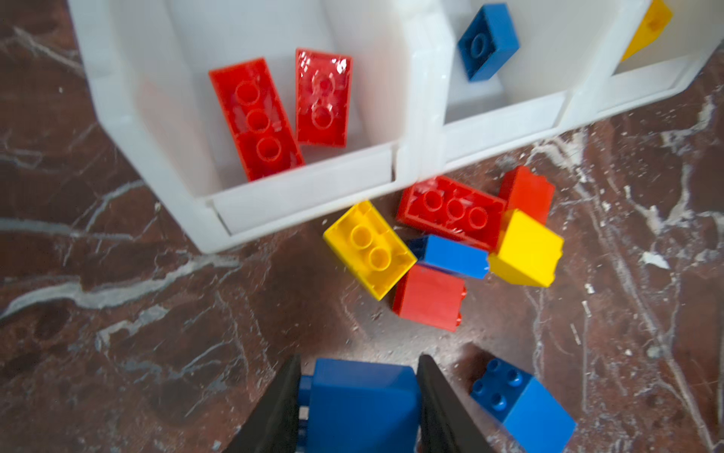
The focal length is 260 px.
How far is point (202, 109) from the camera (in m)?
0.16
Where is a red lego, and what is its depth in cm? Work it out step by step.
Pixel: (267, 148)
Opposite edges: (229, 128), (283, 108)
Size in the image = √((283 − 229)² + (128 − 108)²) = 58 px
Physical size ≈ 3.1 cm
Depth = focal length × physical size / size in the image = 260 × 3.1 / 58 = 13.9 cm
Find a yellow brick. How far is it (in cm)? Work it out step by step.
Pixel: (360, 236)
Opposite edges: (342, 215), (398, 280)
Size in the image = √((398 − 342)² + (280 − 215)²) = 86 px
Physical size ≈ 4.8 cm
Depth = focal length × physical size / size in the image = 260 × 4.8 / 86 = 14.5 cm
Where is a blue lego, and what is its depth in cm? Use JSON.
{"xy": [488, 44], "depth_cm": 17.7}
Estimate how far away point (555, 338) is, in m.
0.19
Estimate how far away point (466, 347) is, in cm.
17.5
